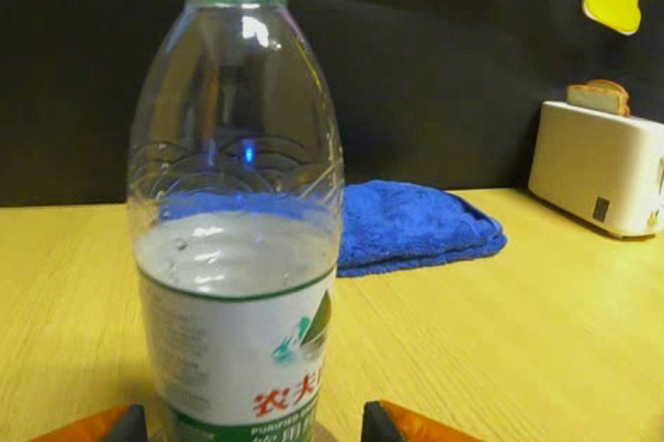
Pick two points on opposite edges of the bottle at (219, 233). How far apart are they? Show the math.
Real size ≈ 5.6 cm
Endpoints: (131, 234), (341, 233)
Size in the image = √((341 - 131)² + (234 - 233)²) = 210 px
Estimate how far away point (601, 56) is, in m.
0.481
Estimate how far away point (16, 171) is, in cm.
42.8
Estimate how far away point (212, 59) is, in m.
0.103
